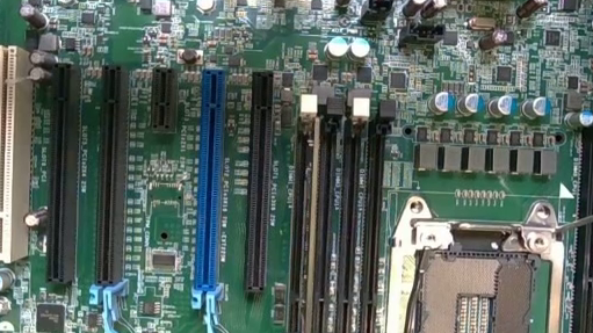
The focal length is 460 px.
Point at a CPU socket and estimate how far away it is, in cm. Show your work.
Position in the image: (474, 315)
Edge pixels: (389, 301), (562, 312)
Size in the image = √((562 − 389)² + (312 − 301)²) = 173 px
Actual size ≈ 7.7 cm
Distance = focal length × actual size / size in the image = 460 × 7.7 / 173 = 20.5 cm
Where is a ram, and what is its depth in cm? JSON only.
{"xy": [309, 240], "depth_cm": 19.3}
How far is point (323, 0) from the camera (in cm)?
19.6
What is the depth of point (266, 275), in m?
0.195
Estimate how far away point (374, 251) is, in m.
0.196
